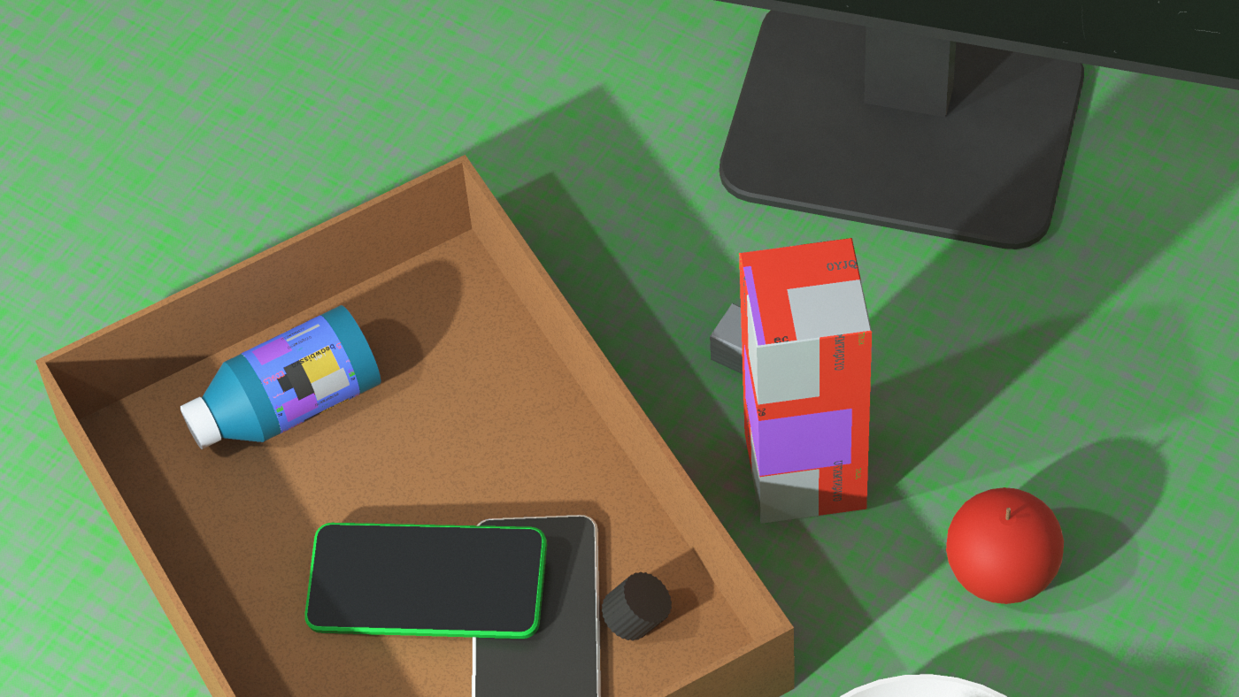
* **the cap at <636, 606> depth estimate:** 190 centimeters
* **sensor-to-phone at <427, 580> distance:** 193 centimeters
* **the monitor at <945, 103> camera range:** 211 centimeters
